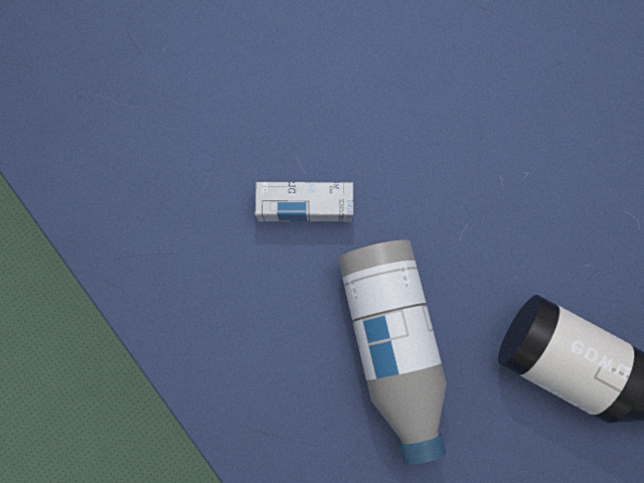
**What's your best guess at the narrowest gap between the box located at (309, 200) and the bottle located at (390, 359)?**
3.0 centimetres

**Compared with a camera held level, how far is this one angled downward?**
80 degrees

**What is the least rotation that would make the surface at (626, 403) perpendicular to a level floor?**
61 degrees

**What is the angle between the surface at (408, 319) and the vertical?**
72 degrees

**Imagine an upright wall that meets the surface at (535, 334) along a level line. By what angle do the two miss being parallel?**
85 degrees

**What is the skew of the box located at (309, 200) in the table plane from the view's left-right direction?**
0 degrees

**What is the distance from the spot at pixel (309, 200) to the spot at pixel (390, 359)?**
13.1 centimetres

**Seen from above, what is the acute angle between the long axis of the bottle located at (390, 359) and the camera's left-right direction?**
77 degrees

